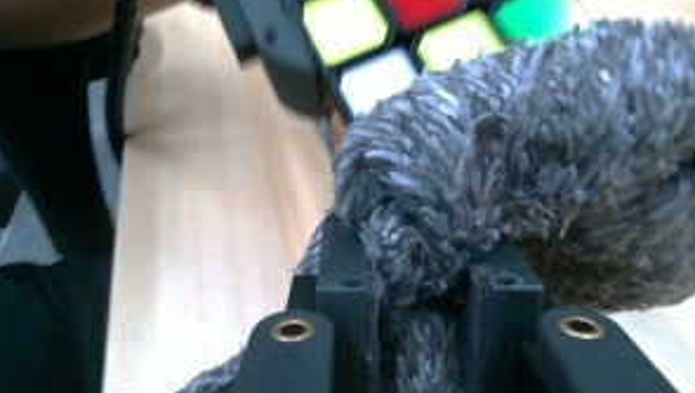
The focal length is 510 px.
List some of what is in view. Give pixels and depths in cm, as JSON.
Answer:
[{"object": "cloth", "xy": [550, 189], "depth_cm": 8.3}]

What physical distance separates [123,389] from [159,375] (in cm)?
1.4

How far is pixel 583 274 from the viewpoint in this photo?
0.099m

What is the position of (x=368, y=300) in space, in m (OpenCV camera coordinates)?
(0.003, 0.015, 0.072)

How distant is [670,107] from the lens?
3.04 inches

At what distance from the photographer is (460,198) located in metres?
0.079

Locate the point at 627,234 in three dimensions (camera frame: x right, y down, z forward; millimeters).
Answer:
(51, 7, 91)

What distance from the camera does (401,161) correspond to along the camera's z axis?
0.079 meters

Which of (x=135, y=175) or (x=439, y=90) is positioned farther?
(x=135, y=175)

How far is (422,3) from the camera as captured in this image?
11.2 cm

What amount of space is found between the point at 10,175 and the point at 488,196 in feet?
5.266

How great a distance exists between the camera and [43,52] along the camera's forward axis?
0.387 meters

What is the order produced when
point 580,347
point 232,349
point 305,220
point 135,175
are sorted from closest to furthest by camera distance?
point 580,347 < point 232,349 < point 305,220 < point 135,175

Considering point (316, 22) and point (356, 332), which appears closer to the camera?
point (356, 332)

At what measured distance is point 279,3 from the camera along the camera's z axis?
0.113m

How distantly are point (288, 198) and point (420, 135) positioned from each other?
0.197 m

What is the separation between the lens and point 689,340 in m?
0.189

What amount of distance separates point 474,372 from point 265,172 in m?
0.228
